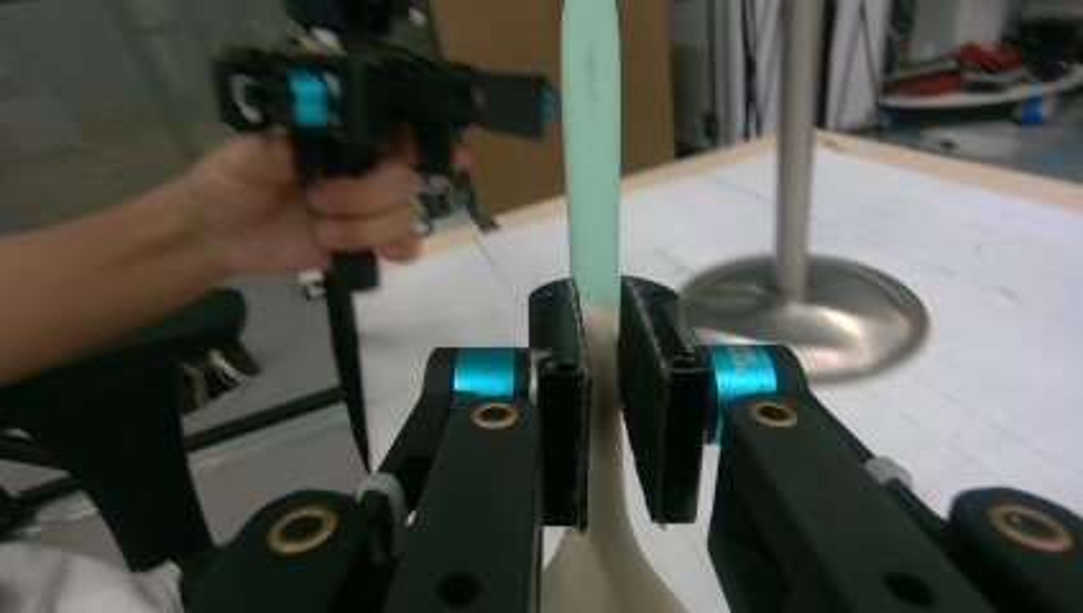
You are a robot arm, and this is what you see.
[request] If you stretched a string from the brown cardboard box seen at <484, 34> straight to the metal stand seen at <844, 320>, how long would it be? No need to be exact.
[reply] 1671 millimeters
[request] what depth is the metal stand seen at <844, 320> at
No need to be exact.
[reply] 319 millimeters
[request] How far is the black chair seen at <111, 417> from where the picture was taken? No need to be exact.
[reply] 407 millimeters
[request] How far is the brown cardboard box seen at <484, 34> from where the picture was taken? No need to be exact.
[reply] 1715 millimeters
